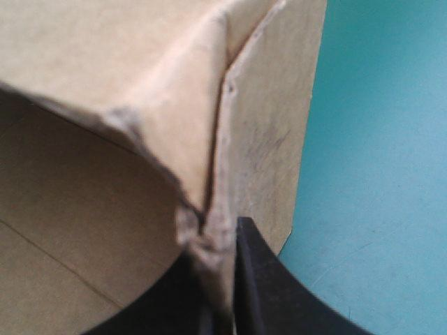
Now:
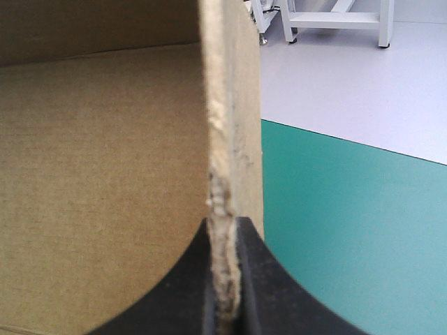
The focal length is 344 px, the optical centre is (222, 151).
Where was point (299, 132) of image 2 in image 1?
out of view
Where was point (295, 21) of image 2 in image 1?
out of view
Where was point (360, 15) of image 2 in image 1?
out of view
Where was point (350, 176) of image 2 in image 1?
out of view
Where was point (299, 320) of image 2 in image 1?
on the gripper
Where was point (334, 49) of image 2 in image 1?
out of view
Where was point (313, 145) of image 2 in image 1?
out of view
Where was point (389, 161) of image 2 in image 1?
out of view
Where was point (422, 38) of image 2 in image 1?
out of view
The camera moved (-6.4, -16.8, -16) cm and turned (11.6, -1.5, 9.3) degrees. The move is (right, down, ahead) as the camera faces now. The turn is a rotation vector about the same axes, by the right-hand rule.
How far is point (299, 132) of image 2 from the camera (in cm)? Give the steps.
Match in image 1: out of view, so can't triangulate
Depth ≈ 65.7 cm
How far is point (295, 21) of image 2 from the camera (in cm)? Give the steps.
Match in image 1: out of view, so can't triangulate
Depth ≈ 229.1 cm
